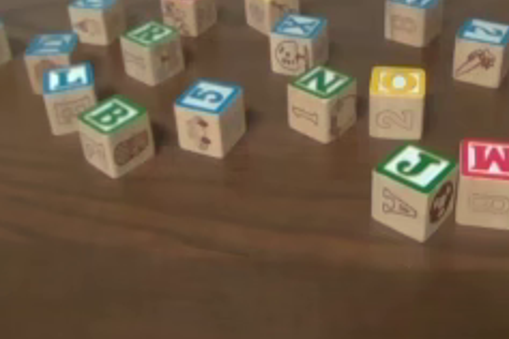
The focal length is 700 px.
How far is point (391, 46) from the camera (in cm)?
48.9
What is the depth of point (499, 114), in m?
0.41
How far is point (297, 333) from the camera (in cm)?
29.2
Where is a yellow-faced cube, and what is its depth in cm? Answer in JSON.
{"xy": [400, 82], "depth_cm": 39.2}
